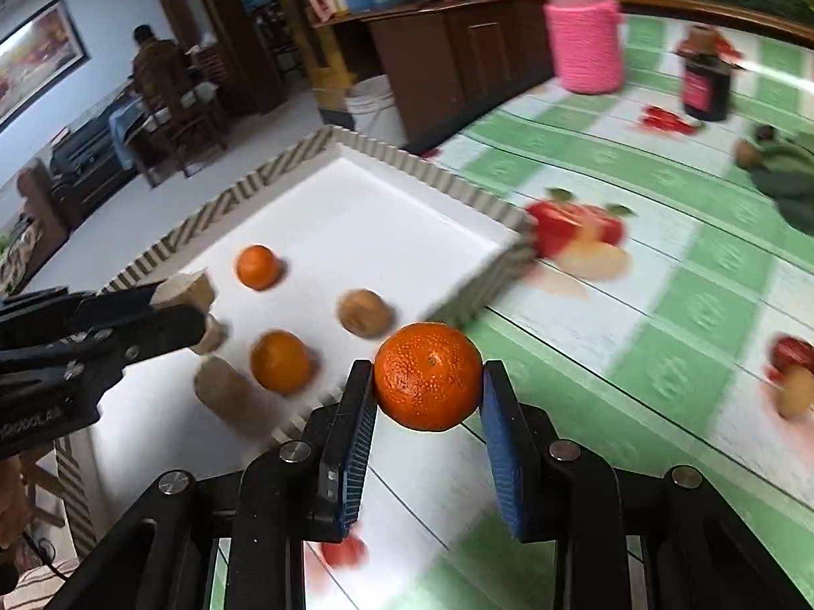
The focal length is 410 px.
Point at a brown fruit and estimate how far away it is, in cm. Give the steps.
Position in the image: (362, 313)
Edges: (347, 330), (381, 297)
Span in the image = sqrt((381 - 347)**2 + (330 - 297)**2) = 47 px
Actual span ~ 2.6 cm
Depth = focal length * actual span / span in the image = 410 * 2.6 / 47 = 22.7 cm
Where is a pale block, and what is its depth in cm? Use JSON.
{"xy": [188, 288], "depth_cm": 16.2}
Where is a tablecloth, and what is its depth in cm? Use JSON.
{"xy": [650, 263], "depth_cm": 22.1}
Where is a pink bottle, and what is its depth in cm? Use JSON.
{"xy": [583, 24], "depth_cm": 33.7}
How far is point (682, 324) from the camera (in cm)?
18.7
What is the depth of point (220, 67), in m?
3.162
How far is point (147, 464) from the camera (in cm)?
19.6
